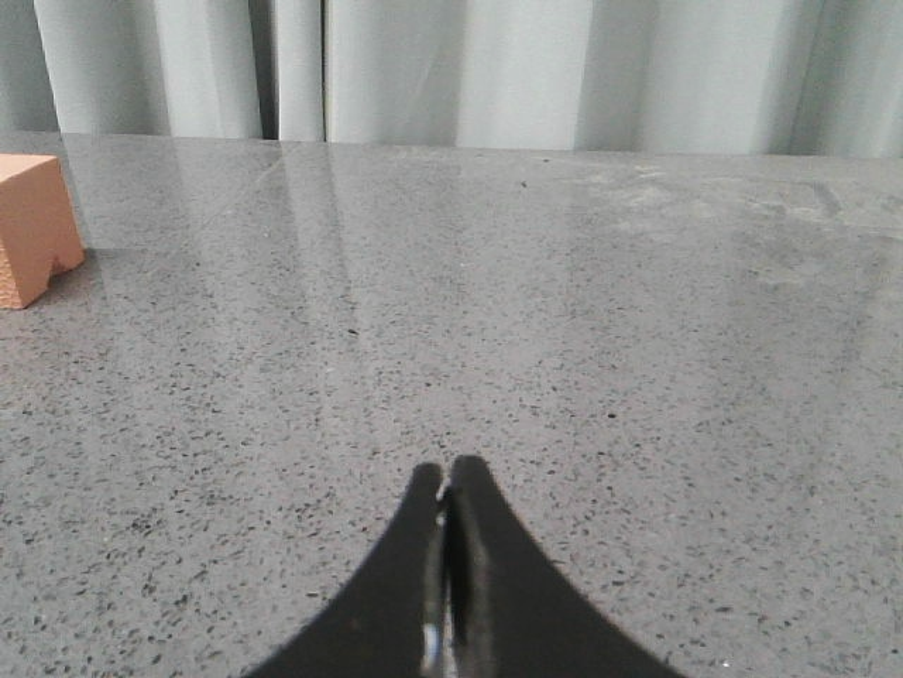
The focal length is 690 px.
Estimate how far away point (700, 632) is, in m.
0.186
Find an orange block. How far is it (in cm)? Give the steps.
Pixel: (35, 228)
Opposite edges: (42, 156), (42, 294)
Span in the image = 294 − 156 = 138 px
True span ≈ 7.0 cm
Distance = focal length × true span ÷ span in the image = 690 × 7.0 ÷ 138 = 35.0 cm
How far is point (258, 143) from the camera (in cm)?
64.0
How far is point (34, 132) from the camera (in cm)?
69.5
